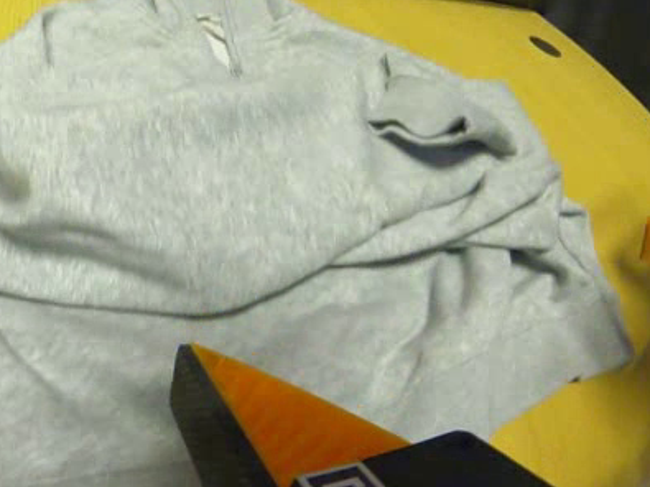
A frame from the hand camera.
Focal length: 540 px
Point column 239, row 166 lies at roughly 246 millimeters from the camera.
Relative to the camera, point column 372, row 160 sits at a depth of 298 millimeters.
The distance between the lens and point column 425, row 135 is 318 millimeters.
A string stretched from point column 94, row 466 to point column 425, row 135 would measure 261 millimeters.
